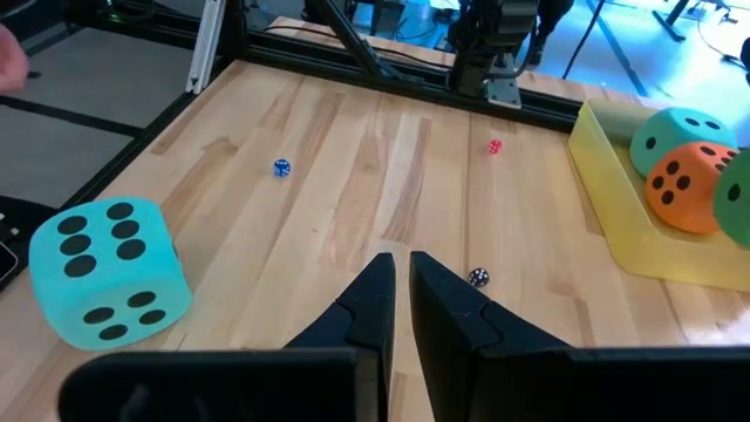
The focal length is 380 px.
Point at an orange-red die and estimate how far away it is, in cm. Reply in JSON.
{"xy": [683, 177], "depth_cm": 42.5}
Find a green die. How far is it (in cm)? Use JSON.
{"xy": [733, 186], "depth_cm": 36.5}
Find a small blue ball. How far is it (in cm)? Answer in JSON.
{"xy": [283, 168], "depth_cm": 42.8}
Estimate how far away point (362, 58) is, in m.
0.55
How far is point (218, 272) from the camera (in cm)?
33.7
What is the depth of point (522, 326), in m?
0.07
